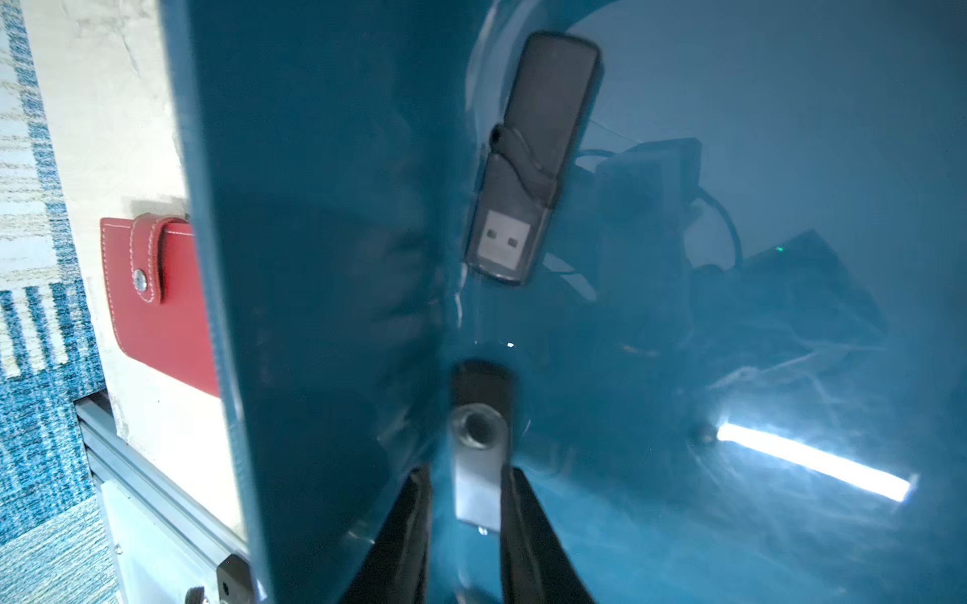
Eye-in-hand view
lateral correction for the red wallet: Left.
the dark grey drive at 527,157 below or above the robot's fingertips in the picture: Above.
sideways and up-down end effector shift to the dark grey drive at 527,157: Right 1.3 cm / up 7.9 cm.
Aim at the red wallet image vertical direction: Up.
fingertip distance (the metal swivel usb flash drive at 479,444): 1.1 cm.
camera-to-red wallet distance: 15.0 cm.
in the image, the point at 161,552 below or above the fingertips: Below.
